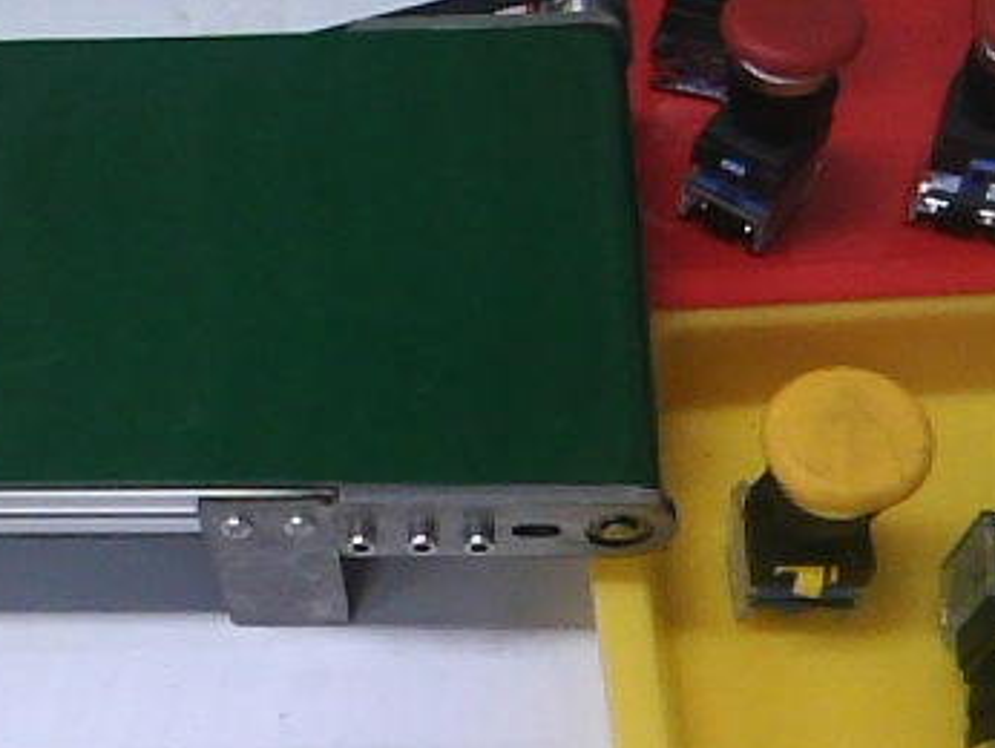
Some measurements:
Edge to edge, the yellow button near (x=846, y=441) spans 36 millimeters.
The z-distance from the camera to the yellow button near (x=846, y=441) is 325 millimeters.
